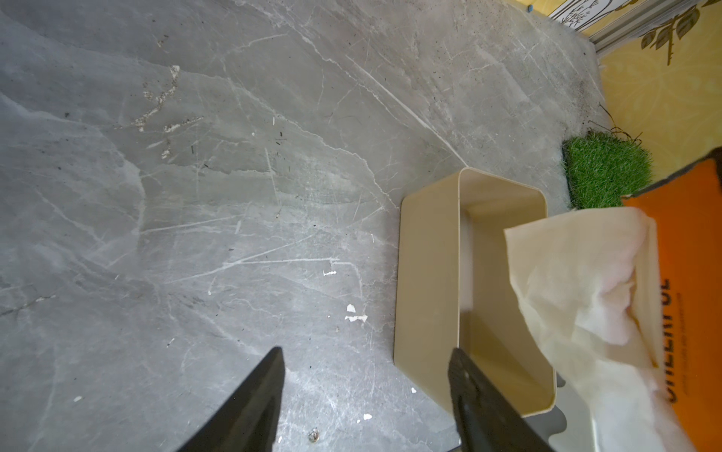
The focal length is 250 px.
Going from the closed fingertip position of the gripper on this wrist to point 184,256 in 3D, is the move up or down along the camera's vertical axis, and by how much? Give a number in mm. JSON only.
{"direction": "up", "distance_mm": 23}

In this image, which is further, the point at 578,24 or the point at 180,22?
the point at 578,24

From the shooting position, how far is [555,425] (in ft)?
0.86

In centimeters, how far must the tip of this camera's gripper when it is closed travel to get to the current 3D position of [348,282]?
15.4

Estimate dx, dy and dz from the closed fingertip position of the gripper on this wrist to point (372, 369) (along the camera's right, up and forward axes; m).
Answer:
(0.010, -0.087, 0.152)

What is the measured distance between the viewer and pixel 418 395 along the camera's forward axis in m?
0.26

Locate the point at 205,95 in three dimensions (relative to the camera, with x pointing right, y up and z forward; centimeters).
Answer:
(-13.6, 10.1, 21.7)

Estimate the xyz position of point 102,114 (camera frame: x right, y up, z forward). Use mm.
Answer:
(-195, 74, 187)

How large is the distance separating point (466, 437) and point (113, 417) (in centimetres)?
22.8

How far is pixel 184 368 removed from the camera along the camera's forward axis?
0.616ft

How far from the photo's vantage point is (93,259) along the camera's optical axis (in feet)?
0.57

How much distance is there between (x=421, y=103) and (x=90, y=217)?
0.33 m

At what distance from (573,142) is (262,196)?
511mm

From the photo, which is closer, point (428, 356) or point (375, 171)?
point (428, 356)

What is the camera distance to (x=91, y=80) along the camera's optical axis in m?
0.19

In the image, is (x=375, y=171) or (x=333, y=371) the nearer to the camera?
(x=333, y=371)

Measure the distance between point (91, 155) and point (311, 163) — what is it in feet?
0.53

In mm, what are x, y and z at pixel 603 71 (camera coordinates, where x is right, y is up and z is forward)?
(553, 317, 574)

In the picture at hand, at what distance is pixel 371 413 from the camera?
0.24 metres

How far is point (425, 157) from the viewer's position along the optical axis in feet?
1.01

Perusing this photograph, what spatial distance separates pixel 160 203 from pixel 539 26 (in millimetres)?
638

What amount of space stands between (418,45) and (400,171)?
0.551ft

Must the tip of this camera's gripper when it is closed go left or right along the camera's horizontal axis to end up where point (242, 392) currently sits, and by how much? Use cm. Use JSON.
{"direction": "left", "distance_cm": 3.5}

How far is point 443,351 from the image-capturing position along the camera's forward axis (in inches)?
7.56

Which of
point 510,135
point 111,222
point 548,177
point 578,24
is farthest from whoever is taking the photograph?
point 578,24

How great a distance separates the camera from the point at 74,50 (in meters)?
0.18

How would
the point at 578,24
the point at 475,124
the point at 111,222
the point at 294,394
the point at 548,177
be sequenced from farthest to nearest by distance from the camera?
the point at 578,24, the point at 548,177, the point at 475,124, the point at 294,394, the point at 111,222
